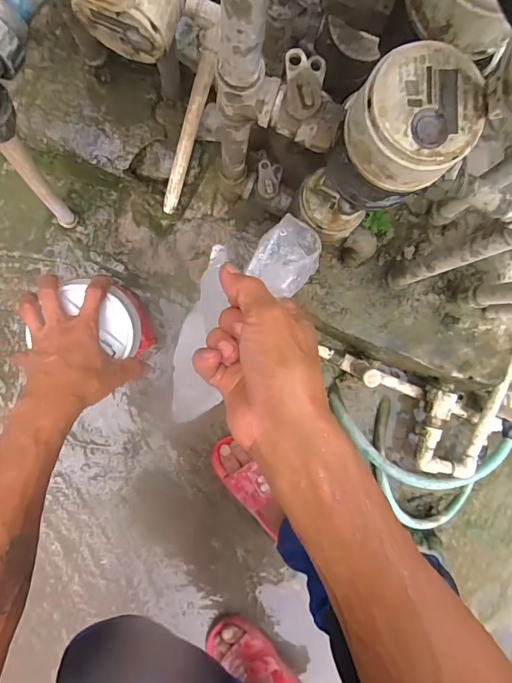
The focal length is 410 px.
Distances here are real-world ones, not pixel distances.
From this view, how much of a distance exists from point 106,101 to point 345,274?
429mm

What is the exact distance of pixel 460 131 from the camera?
10.32 inches

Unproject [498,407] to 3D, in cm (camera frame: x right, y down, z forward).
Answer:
(41.0, 11.2, 70.1)

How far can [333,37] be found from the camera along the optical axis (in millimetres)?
481

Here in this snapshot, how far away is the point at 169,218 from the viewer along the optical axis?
25.17 inches

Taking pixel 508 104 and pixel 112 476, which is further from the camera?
pixel 112 476

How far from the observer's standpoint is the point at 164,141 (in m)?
0.62

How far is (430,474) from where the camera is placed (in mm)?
730

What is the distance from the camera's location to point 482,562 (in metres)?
0.95

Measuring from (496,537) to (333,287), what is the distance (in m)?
0.75

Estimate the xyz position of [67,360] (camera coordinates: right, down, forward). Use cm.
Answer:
(-18.0, 1.9, 39.6)

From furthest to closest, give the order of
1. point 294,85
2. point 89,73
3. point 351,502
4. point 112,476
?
point 112,476
point 89,73
point 294,85
point 351,502

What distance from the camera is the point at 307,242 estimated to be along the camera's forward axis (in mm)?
267

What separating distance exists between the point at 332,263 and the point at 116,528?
1.847 ft

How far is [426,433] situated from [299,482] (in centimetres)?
55.9

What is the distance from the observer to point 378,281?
646mm

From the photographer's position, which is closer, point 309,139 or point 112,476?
point 309,139

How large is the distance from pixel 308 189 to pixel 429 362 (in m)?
0.35

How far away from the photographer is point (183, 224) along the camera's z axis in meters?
0.61

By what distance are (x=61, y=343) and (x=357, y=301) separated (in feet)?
1.41

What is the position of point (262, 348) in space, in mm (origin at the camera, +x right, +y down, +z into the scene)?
(3, 4, 232)

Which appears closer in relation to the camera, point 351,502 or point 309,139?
point 351,502

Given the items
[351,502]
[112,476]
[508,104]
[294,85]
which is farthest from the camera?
[112,476]
